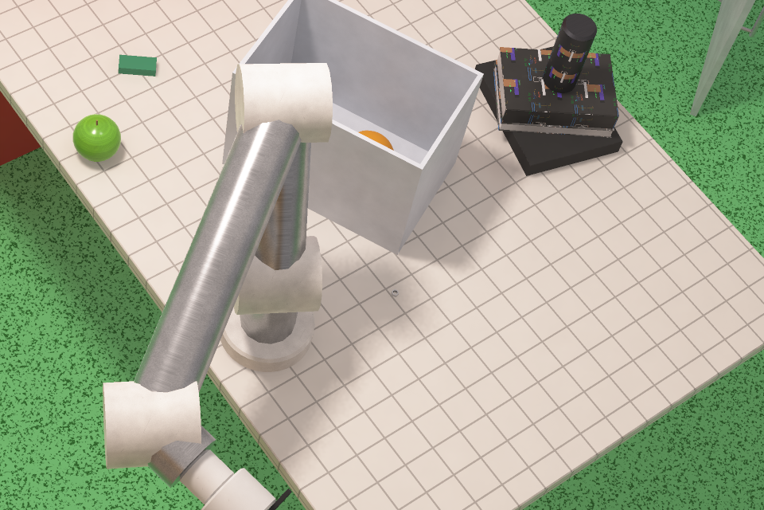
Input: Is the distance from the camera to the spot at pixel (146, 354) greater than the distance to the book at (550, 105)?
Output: no
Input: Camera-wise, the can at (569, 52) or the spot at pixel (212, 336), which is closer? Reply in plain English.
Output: In the comparison between the can at (569, 52) and the spot at pixel (212, 336), the closer to the camera is the spot at pixel (212, 336).
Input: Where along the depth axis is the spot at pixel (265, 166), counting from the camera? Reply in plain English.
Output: The spot at pixel (265, 166) sits 6.5 feet from the camera.
